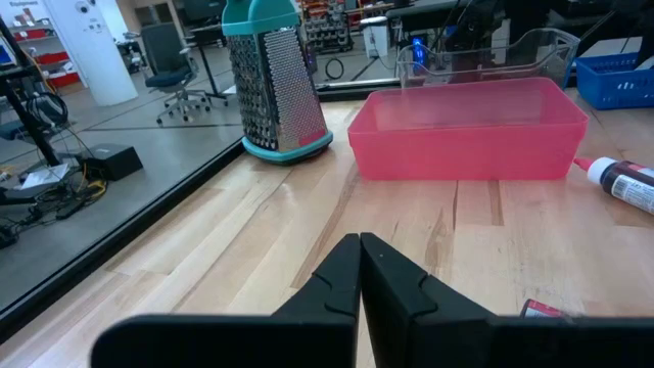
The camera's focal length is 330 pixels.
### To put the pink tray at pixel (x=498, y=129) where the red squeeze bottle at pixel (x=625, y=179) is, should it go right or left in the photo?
right

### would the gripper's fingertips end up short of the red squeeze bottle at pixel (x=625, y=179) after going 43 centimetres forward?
No

